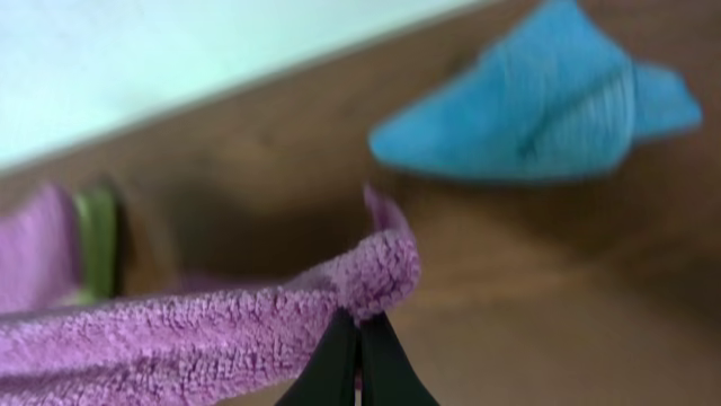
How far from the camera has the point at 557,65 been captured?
0.339m

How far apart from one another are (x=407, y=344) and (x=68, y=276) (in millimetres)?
349

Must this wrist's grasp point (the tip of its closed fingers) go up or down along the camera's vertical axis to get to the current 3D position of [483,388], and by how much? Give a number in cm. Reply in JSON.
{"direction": "down", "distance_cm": 11.3}

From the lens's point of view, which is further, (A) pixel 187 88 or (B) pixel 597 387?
(A) pixel 187 88

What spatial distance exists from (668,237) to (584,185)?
7.3 cm

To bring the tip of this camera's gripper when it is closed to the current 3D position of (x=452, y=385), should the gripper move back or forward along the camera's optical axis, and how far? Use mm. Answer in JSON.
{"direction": "forward", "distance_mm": 199}

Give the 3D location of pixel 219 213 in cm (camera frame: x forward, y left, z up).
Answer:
(42.4, 16.0, -1.4)

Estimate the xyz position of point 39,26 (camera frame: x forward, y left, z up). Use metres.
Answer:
(0.438, 0.383, 0.211)

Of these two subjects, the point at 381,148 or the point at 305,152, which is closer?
the point at 381,148

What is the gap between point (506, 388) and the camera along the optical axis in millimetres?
283

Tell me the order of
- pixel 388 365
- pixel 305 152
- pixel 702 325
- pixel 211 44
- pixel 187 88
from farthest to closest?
1. pixel 187 88
2. pixel 211 44
3. pixel 305 152
4. pixel 702 325
5. pixel 388 365

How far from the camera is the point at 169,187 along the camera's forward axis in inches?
18.19

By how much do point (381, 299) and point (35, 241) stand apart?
47.6 centimetres

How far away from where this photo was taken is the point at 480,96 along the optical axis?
33.6 centimetres

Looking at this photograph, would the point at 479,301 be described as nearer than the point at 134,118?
Yes

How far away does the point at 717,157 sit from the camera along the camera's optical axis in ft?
1.001

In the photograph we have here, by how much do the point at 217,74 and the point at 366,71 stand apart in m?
0.212

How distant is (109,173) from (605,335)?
0.597 meters

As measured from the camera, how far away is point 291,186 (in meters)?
0.412

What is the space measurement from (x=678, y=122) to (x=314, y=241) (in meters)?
0.350

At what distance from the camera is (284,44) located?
476mm

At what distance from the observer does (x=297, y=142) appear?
1.422 ft

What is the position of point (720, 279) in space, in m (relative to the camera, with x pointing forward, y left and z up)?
(0.273, -0.274, -0.058)

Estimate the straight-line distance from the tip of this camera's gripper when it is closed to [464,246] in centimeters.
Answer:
25.9

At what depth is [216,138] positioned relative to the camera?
473mm

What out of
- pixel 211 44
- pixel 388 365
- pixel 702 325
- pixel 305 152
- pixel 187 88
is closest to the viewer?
pixel 388 365

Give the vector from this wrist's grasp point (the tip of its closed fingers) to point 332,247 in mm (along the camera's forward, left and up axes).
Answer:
(275, 24, -12)
